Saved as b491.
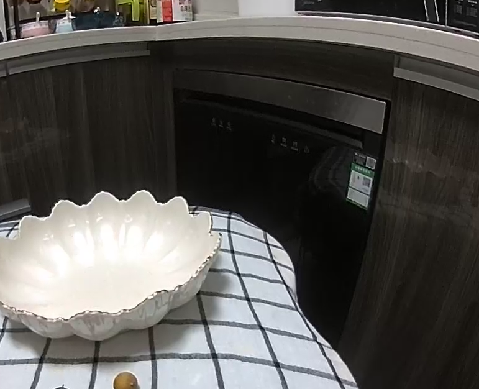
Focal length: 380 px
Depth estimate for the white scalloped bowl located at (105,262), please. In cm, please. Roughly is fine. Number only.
49
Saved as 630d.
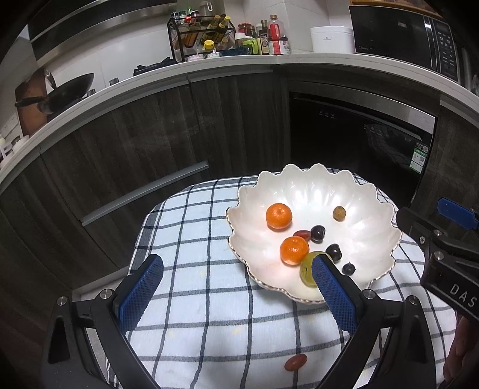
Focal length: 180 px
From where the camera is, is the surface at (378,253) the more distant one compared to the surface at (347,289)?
yes
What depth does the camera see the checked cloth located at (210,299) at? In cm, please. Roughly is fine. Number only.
24
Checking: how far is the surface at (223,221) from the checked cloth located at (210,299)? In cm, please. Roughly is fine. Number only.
16
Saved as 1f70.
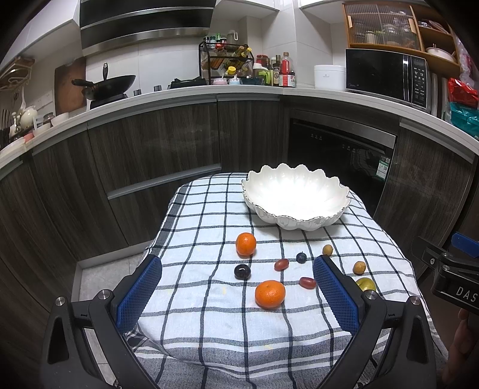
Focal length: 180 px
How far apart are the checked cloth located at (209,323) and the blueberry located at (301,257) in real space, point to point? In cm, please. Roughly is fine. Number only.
20
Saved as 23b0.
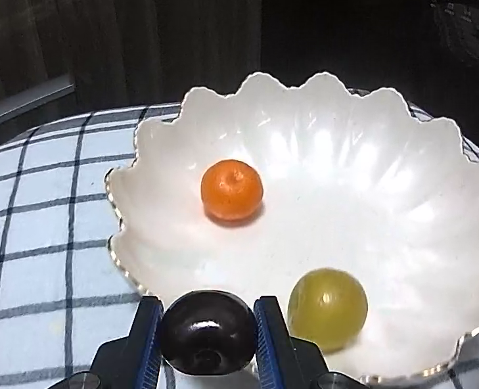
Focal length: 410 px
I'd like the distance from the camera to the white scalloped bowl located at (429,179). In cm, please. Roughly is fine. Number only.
32
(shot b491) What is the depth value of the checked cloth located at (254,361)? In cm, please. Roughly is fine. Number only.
34
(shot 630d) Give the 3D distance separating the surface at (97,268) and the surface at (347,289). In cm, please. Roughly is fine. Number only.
98
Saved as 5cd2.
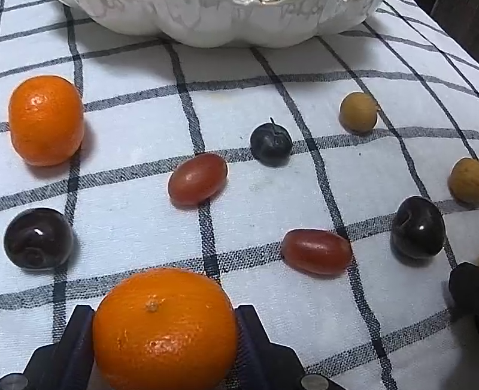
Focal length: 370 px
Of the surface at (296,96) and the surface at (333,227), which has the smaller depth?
surface at (333,227)
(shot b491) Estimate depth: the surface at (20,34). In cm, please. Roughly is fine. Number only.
95
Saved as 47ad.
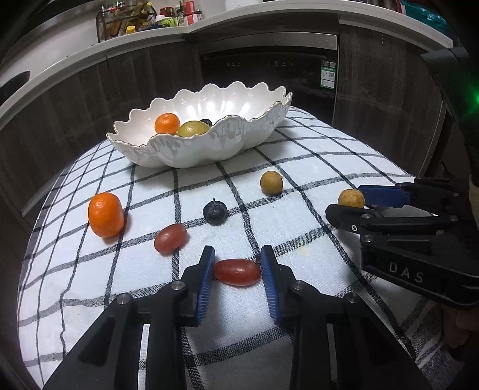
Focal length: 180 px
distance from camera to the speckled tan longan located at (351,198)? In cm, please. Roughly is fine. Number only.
14
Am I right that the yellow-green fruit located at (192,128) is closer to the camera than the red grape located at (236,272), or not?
no
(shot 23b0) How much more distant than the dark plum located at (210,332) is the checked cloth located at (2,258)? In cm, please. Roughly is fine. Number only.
17
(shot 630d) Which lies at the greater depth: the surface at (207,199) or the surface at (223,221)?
surface at (207,199)
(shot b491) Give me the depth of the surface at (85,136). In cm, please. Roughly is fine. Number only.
90
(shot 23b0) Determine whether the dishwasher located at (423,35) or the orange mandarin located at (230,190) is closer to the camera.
orange mandarin
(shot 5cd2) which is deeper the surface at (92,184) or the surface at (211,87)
surface at (211,87)
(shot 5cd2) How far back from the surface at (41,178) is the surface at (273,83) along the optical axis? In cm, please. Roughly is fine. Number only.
6
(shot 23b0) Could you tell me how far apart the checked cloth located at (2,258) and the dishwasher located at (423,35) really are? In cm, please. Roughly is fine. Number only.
61
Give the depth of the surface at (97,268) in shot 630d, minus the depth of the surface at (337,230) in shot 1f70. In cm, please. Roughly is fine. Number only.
27
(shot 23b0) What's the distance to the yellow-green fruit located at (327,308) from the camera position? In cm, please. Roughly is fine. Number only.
21
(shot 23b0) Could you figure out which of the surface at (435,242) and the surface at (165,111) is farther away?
surface at (165,111)
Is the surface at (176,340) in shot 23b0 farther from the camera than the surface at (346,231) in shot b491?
no
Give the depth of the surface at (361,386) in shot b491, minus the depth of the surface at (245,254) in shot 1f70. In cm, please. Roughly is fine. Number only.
32
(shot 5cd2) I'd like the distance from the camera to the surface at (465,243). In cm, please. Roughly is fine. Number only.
18
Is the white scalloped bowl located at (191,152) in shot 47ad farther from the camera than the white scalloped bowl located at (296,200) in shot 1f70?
no
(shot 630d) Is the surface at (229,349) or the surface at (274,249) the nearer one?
surface at (229,349)
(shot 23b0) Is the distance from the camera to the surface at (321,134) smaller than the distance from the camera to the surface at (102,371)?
no
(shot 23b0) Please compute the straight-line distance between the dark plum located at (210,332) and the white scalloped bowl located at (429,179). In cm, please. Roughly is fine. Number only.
28
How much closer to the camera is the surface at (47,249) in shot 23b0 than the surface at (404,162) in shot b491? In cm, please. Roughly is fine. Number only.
24
